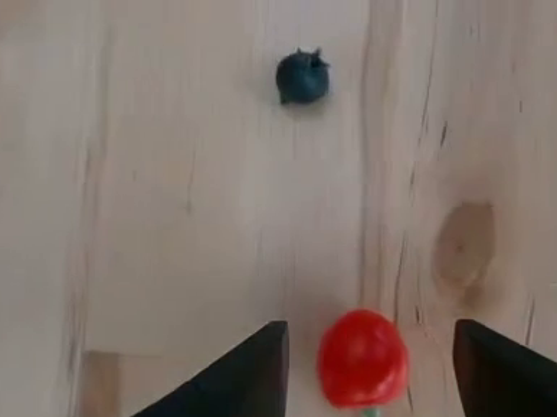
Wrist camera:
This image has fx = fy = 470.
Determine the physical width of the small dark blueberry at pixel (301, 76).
Roughly 1.5 cm
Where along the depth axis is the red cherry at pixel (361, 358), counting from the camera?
Roughly 11.2 cm
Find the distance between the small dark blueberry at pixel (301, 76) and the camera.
Roughly 12.8 cm
